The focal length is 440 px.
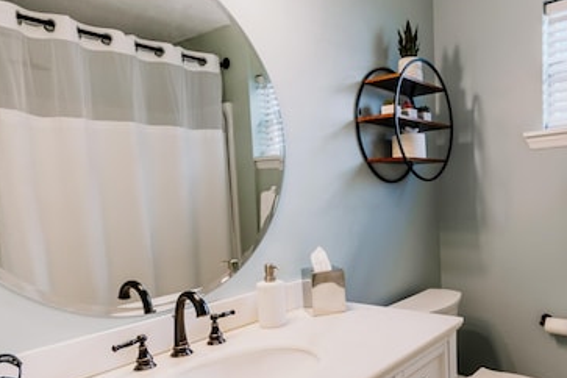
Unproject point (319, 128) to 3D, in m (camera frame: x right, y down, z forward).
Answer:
(0.15, -0.22, 1.67)

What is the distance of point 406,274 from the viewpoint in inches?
79.1

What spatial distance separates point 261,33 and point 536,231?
145 cm

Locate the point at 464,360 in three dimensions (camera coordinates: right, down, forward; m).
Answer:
(0.95, 0.90, 2.10)

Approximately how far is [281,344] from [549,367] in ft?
4.82

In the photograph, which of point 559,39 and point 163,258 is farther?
point 559,39

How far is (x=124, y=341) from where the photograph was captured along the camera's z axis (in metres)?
1.12

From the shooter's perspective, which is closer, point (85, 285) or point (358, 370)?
point (358, 370)

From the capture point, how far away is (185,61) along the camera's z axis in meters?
1.38

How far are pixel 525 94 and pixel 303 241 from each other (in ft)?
4.14

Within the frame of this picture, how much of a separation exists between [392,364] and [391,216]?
107 cm

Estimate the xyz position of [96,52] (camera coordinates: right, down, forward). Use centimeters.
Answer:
(-43, -31, 120)

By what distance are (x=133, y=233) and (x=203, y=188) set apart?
0.25m

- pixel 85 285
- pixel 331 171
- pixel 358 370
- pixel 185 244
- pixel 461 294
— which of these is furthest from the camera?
pixel 461 294

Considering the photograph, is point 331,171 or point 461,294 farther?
point 461,294

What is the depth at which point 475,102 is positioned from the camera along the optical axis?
2096 millimetres

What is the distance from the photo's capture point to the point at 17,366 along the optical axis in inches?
38.0

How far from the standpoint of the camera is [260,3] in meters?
1.53

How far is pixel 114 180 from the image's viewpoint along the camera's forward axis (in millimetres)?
1193

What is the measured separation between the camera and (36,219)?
1.06m

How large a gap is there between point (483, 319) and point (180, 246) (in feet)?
5.19

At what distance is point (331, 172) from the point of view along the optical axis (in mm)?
1698

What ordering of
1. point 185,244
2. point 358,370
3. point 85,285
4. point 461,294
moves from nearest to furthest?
point 358,370 < point 85,285 < point 185,244 < point 461,294
